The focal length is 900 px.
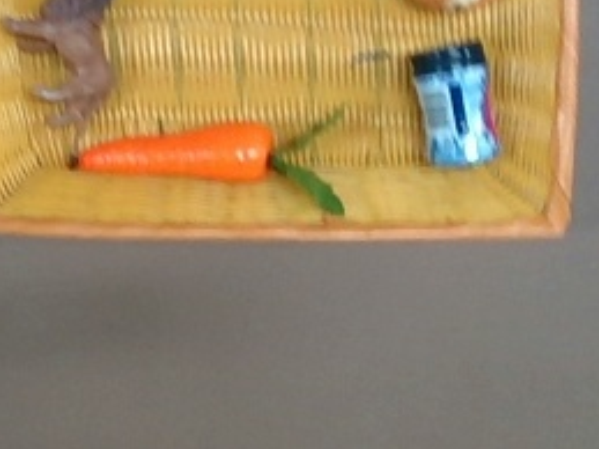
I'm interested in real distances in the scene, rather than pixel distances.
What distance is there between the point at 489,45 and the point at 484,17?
0.020 meters

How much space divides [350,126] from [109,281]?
0.204 metres

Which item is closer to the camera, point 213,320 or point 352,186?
point 352,186

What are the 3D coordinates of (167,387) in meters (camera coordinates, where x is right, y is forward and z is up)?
(-0.097, 0.656, -0.118)

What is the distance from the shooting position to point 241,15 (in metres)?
0.607

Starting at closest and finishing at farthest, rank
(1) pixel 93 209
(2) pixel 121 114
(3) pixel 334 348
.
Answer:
(1) pixel 93 209 → (2) pixel 121 114 → (3) pixel 334 348

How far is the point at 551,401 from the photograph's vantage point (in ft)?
2.218

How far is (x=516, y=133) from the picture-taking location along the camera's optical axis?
1.993 feet

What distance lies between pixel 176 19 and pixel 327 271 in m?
0.207

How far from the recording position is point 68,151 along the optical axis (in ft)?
2.020

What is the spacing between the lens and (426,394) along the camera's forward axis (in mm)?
669

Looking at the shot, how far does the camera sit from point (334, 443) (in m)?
0.672

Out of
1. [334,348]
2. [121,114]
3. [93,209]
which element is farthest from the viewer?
[334,348]

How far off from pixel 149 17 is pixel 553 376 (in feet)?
1.268

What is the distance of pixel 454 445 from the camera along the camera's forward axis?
2.224 feet

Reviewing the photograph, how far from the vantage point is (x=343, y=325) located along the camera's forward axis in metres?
0.655

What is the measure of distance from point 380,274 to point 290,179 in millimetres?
100

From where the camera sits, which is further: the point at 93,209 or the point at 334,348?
the point at 334,348

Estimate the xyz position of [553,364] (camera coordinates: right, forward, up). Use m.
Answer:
(0.181, 0.671, -0.100)

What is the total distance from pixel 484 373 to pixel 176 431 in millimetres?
227

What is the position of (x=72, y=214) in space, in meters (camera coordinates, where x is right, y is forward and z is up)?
(-0.148, 0.573, 0.007)

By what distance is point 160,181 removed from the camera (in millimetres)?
603

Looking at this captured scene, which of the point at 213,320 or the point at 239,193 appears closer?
the point at 239,193
